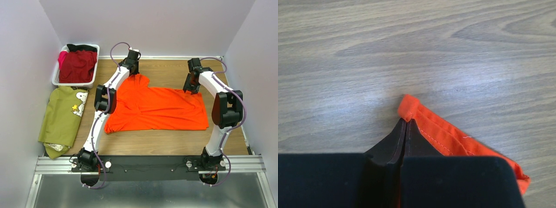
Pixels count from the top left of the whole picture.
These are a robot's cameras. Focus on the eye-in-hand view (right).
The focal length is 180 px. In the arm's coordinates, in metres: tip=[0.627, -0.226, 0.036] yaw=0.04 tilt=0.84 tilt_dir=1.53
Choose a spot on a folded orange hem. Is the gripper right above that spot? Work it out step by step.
Folded orange hem: pixel (441, 132)
Spot straight below the gripper: (407, 120)
Offset right in the image: about 0.031 m
Offset up in the image: about -0.010 m
Image right, in the arm's axes = (cos(yaw), sin(yaw)) = (cos(0.04), sin(0.04)) = (0.999, 0.040)
Image up, in the arm's axes = (-sin(yaw), cos(yaw)) = (-0.040, 0.999)
Move = offset right * image right + offset up * image up = 0.031 * (0.999, 0.040) + (-0.010) * (-0.040, 0.999) = (0.031, -0.009) m
New position = tip + move = (0.627, -0.226) + (0.031, -0.009) = (0.658, -0.235) m
Length of the move = sqrt(0.031^2 + (-0.009)^2) = 0.032 m
Lined up (within 0.02 m)? 0.032 >= 0.02, so no
